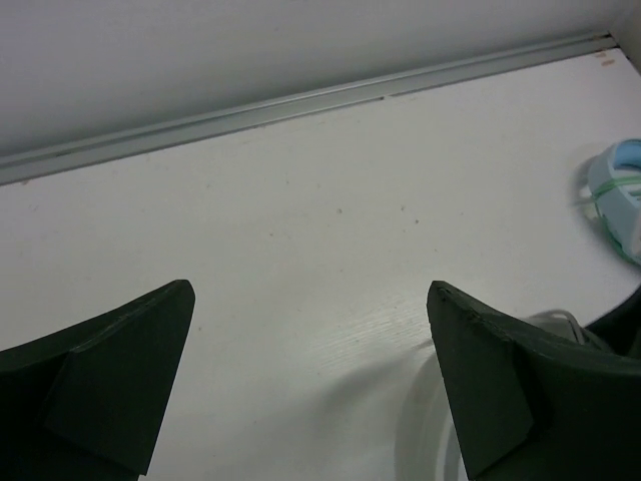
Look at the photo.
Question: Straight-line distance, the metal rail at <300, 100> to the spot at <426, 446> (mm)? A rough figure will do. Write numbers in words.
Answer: five hundred six millimetres

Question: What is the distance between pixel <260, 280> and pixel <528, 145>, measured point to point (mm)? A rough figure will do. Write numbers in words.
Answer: four hundred sixty-six millimetres

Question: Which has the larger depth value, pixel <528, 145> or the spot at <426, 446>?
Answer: pixel <528, 145>

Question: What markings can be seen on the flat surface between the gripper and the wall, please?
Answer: Small dark specks

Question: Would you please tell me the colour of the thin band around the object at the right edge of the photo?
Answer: Green

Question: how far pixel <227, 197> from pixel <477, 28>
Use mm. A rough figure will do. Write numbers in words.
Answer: five hundred three millimetres

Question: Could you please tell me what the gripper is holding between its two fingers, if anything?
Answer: Nothing

